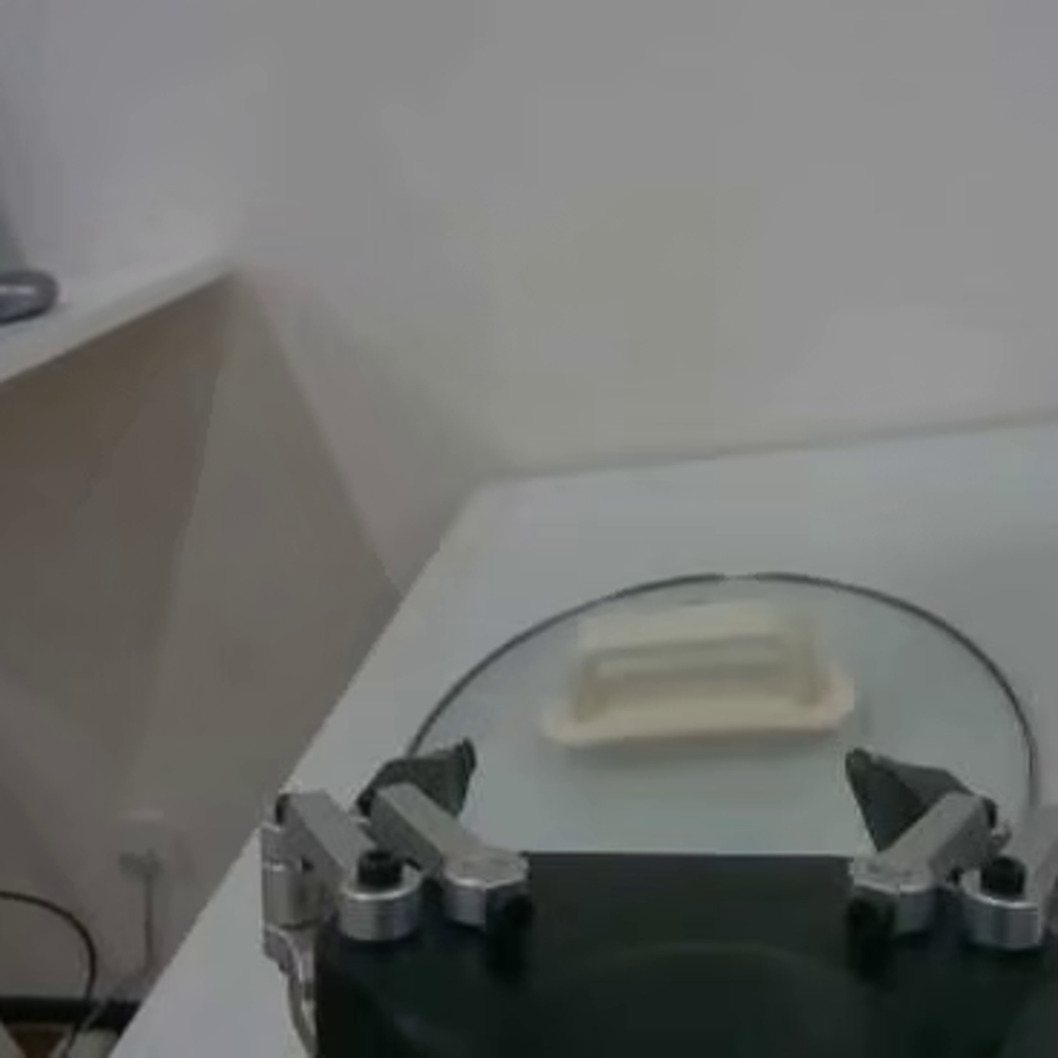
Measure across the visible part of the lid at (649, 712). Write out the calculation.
True size ~ 28.0 cm
Edges: (441, 709), (1022, 719)
Size in the image = sqrt((1022 - 441)**2 + (719 - 709)**2) = 581 px
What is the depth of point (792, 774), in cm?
40.5
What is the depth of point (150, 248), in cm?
72.9
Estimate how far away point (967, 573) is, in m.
0.518
